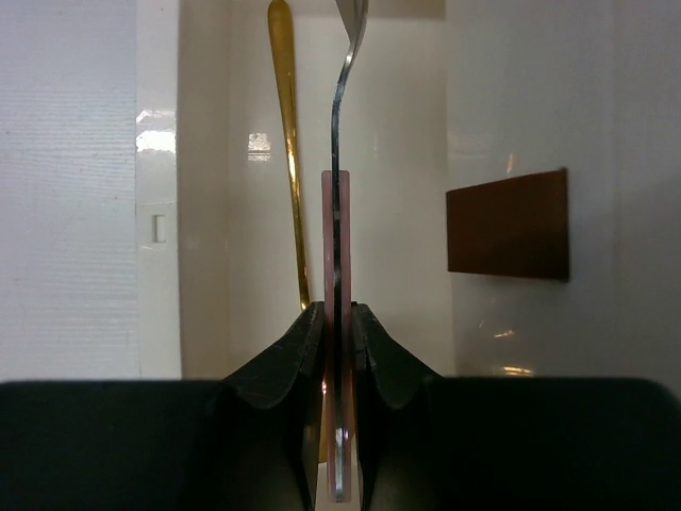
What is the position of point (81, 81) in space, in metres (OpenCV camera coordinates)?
(-0.166, -0.112, 0.270)

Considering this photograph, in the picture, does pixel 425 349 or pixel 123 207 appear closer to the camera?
pixel 425 349

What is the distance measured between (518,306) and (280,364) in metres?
0.06

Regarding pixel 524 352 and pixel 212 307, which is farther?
pixel 212 307

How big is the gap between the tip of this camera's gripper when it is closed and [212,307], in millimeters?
51

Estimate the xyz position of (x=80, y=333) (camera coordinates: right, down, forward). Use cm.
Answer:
(-16.9, 5.3, 27.4)

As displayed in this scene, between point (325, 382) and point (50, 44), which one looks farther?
point (50, 44)

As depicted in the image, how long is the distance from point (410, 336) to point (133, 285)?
18.6 centimetres

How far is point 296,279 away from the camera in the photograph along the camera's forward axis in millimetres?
194

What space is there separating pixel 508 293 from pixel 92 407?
0.297 ft

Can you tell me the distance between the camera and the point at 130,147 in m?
0.27

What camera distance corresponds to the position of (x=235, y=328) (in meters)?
0.19

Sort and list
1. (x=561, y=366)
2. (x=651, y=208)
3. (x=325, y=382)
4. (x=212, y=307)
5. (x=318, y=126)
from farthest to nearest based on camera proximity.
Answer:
1. (x=318, y=126)
2. (x=212, y=307)
3. (x=325, y=382)
4. (x=561, y=366)
5. (x=651, y=208)

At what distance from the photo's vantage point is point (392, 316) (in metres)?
0.20

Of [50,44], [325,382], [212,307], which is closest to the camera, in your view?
[325,382]

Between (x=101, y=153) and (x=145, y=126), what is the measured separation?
168 millimetres

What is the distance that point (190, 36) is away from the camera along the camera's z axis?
145 millimetres

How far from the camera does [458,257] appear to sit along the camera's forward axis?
100 mm

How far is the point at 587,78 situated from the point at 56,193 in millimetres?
302

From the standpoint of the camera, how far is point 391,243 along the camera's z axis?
200mm

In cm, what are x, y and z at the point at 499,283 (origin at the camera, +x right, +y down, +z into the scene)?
(4.0, 0.7, 10.4)

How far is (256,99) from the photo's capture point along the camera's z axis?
194mm

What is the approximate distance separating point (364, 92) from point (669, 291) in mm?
167

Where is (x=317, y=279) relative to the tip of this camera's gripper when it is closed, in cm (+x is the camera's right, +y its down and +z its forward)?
(-0.9, -0.9, 4.7)

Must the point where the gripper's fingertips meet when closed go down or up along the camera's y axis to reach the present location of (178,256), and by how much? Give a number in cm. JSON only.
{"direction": "up", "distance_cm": 2.0}

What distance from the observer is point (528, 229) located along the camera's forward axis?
0.262ft

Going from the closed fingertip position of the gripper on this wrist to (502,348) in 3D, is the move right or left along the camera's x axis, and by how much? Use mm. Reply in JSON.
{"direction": "right", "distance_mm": 42}
